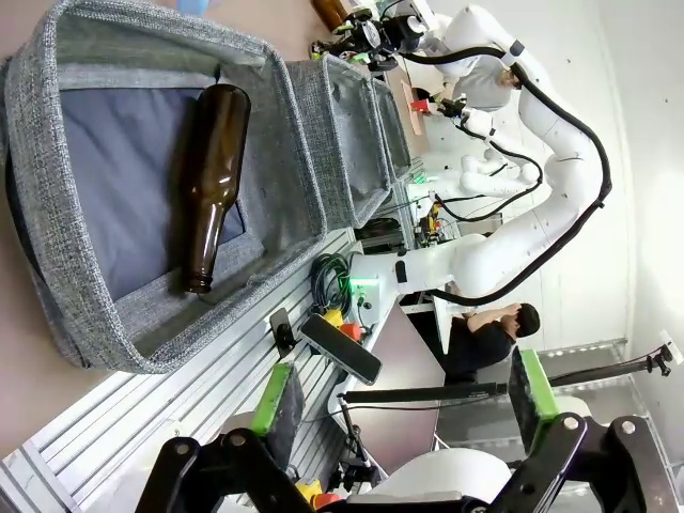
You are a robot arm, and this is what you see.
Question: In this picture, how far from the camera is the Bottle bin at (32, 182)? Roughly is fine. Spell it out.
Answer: fifteen centimetres

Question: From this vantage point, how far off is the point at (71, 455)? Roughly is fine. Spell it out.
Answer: thirty centimetres

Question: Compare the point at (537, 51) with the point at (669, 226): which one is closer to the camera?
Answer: the point at (669, 226)

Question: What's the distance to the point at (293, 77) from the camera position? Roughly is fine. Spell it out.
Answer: forty-two centimetres

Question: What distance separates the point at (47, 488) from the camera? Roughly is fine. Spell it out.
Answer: twenty-six centimetres

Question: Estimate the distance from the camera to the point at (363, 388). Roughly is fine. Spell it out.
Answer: eighty-eight centimetres

